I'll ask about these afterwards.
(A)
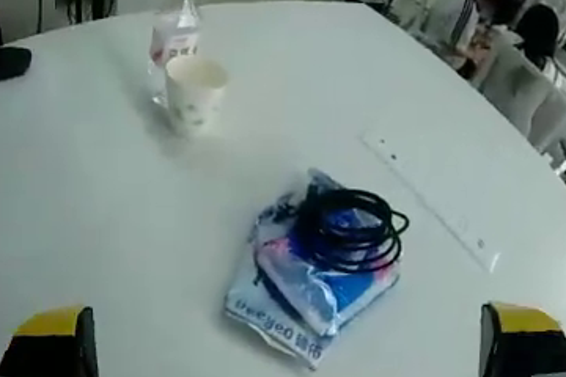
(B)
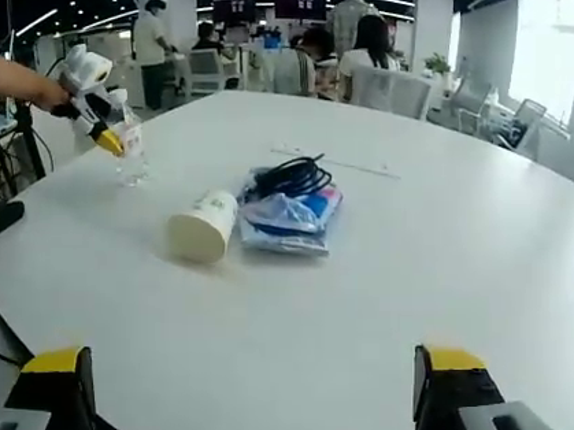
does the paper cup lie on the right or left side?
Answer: left
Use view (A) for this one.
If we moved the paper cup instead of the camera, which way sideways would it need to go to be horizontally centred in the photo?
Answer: right
